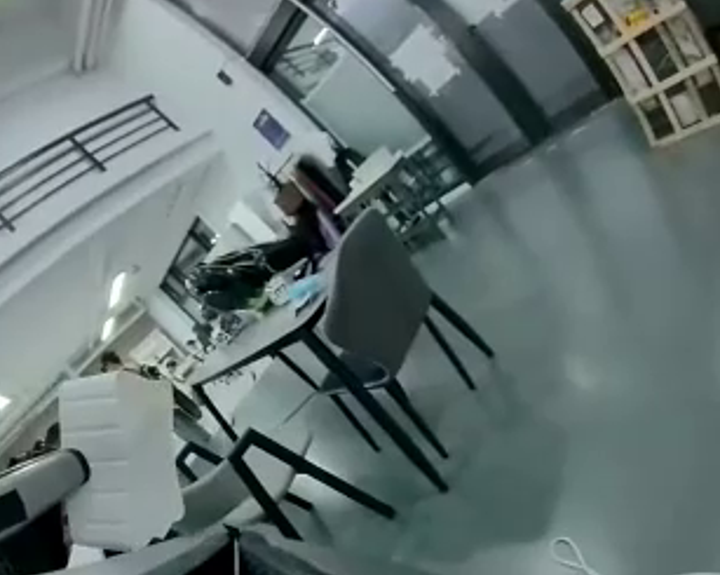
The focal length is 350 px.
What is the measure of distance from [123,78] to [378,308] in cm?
546.7

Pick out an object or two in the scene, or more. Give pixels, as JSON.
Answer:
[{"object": "trash", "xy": [113, 428]}]

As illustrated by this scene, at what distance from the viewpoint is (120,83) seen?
13.298ft

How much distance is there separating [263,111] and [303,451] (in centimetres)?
399.1

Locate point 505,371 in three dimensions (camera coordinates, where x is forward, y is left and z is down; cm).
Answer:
(139.3, -57.2, 30.4)

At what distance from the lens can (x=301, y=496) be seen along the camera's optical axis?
4.833 ft

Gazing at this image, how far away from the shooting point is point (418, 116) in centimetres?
372.1

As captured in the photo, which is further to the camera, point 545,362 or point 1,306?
point 1,306

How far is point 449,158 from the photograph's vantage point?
387.3 cm

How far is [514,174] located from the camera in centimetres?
327.4

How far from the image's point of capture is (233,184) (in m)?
4.689

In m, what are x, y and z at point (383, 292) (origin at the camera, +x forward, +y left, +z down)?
(1.037, -0.066, 0.013)

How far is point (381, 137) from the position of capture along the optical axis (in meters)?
4.013

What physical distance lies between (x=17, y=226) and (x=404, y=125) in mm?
4108

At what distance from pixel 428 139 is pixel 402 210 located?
0.777 metres

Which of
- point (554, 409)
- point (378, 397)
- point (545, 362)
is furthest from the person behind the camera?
point (378, 397)

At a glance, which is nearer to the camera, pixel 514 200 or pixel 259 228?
pixel 514 200

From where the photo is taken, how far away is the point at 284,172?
4079mm
